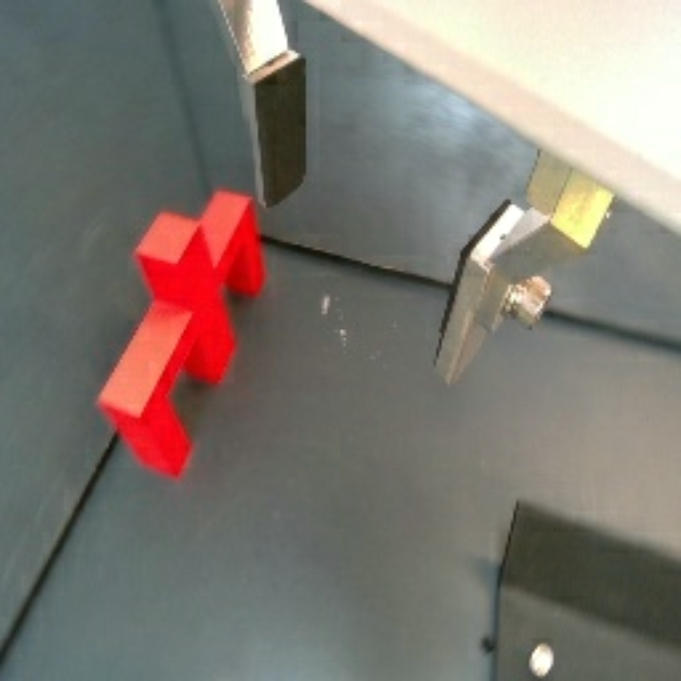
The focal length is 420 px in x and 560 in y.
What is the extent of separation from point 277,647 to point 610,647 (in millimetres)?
187

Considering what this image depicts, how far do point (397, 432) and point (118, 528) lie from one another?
0.20 m

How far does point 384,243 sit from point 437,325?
73mm

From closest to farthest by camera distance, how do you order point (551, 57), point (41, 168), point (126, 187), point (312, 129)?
point (551, 57) → point (41, 168) → point (126, 187) → point (312, 129)

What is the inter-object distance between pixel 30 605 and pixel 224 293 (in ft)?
0.70

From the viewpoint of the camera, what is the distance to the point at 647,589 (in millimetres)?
225

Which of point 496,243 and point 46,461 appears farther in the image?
point 46,461

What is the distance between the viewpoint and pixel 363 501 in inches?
11.04

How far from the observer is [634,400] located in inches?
12.07

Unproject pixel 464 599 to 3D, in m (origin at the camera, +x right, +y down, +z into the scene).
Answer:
(0.079, 0.116, 0.250)

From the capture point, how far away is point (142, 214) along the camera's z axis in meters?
0.35

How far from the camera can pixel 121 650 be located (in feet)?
0.80

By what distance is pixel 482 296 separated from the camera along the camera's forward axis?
0.12 meters

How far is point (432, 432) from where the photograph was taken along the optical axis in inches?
11.88

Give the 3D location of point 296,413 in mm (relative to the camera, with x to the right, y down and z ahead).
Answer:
(-27, 40, 314)

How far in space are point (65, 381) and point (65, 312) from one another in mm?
38

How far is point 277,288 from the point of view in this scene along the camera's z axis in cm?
37.3

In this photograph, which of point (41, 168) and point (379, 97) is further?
point (379, 97)

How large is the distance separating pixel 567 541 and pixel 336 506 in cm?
13.8

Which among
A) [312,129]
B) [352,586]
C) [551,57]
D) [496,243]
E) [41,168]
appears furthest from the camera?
[312,129]

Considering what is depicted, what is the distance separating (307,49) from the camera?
37.0 centimetres

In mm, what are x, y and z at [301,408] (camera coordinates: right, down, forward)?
(-23, 37, 316)

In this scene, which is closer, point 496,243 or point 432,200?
point 496,243
